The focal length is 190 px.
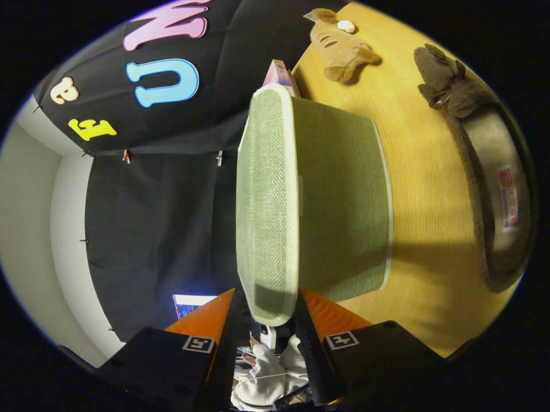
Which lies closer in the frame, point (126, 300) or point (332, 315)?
point (332, 315)

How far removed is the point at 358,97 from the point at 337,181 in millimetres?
217

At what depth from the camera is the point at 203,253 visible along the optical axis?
1.070 m

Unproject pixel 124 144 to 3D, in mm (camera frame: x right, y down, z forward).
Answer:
(-1011, -499, 907)

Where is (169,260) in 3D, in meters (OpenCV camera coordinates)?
(-0.661, 0.385, 1.001)

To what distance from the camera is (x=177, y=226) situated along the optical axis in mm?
1051

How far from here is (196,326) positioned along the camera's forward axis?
71 mm

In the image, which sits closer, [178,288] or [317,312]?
[317,312]

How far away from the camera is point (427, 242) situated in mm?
151

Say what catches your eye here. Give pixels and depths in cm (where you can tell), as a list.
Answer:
- box lid [267,206]: 12.7 cm
- table [428,171]
- green box [342,200]: 16.8 cm

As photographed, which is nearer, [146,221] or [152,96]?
[152,96]

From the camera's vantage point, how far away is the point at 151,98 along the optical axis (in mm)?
569

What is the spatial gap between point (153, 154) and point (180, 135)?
0.271 meters

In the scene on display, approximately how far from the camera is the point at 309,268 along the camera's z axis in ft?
0.492

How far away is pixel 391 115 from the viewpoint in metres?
0.189

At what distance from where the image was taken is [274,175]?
12.3 cm

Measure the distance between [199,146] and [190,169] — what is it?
0.609 ft

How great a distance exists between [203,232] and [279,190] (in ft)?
3.571
